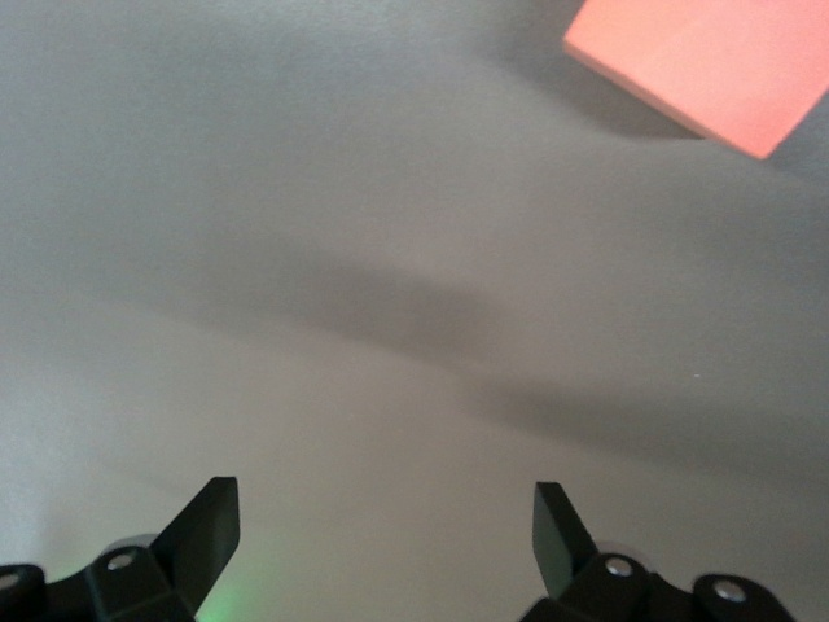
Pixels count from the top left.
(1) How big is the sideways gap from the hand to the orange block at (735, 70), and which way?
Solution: right by 9.0 cm
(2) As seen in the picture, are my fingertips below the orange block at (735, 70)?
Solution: yes
